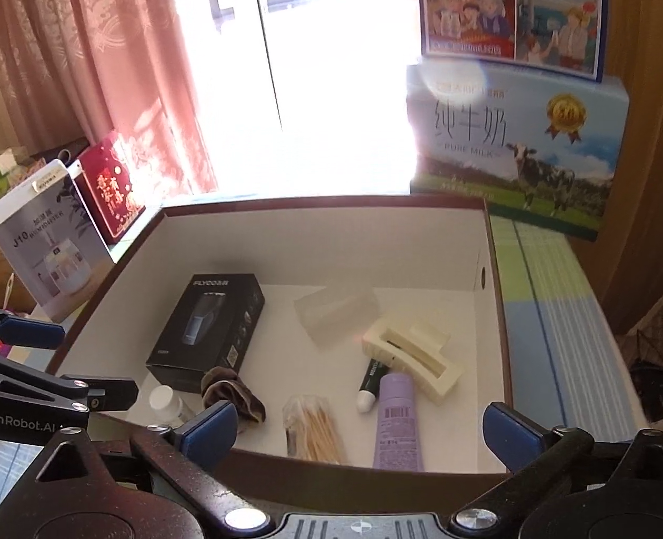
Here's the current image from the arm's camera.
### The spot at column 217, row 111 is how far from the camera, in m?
about 1.513 meters

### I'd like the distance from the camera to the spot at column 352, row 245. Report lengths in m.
about 0.392 meters

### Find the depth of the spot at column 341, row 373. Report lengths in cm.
about 35.0 centimeters

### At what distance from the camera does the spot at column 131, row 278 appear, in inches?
about 14.3 inches

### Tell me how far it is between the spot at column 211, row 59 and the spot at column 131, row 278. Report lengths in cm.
about 139.1 centimeters

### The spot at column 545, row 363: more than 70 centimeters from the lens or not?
no

